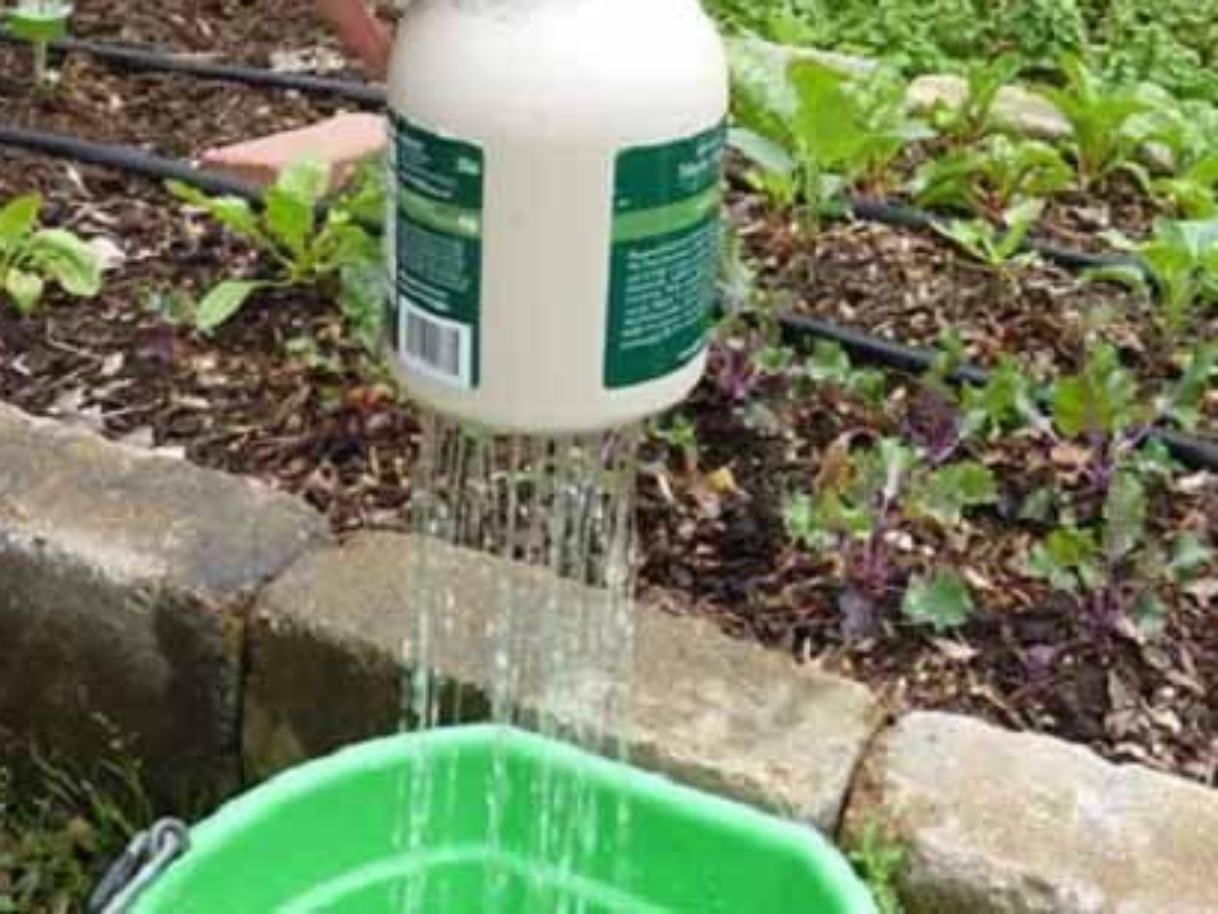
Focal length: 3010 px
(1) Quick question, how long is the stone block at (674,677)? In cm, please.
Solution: 25.3 centimetres
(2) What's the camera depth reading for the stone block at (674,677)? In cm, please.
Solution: 120.6 centimetres
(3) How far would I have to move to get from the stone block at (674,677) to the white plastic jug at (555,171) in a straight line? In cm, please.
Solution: 28.1 centimetres
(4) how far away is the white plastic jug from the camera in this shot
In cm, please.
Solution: 101.5 centimetres
